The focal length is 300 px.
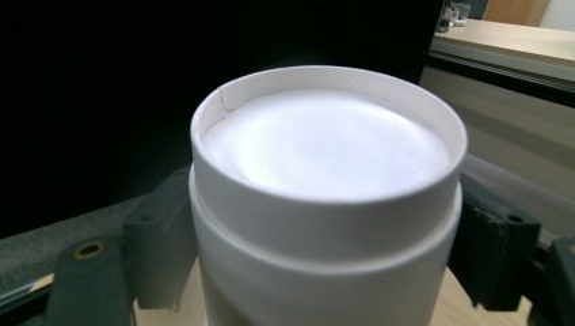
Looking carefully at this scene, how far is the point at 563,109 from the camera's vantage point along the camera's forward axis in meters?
1.102

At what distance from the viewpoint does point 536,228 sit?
0.069 m

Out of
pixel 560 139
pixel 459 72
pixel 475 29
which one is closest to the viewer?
pixel 459 72

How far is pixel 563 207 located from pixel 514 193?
7.83 inches

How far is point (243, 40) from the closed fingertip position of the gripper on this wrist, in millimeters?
664

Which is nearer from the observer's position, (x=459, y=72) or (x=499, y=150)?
(x=459, y=72)

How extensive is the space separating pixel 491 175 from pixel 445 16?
0.900 meters

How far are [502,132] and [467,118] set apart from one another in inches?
6.25

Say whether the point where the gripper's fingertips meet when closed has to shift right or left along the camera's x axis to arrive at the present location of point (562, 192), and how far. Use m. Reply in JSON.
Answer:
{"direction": "right", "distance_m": 1.086}

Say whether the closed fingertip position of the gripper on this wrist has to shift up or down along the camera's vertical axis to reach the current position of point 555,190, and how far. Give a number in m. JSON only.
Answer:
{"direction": "down", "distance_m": 0.107}

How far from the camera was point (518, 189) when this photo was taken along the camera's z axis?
156.7 cm

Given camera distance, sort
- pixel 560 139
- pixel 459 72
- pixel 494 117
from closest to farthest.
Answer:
pixel 459 72
pixel 560 139
pixel 494 117

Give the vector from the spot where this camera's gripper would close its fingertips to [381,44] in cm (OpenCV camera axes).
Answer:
(29.0, -37.9, 81.2)

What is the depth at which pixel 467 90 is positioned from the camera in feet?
4.448

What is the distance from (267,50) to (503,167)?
1.207 metres

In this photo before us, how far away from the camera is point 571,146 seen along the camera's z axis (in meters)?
1.107

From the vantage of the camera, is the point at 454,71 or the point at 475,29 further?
the point at 475,29

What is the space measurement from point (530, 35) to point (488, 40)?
0.248 metres

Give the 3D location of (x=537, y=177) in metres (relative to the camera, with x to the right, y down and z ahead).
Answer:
(1.042, 0.061, 1.215)

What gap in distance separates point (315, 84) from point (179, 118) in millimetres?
673

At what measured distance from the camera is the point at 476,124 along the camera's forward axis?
1356mm

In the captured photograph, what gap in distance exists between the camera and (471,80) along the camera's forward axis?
1.329 meters

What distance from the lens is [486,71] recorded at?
36.37 inches

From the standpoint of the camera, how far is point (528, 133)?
3.958ft

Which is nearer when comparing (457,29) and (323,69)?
(323,69)

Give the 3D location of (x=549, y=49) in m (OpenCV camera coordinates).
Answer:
(1.029, -0.442, 1.146)

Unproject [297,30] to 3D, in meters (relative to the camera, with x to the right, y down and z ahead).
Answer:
(0.028, -0.338, 0.753)
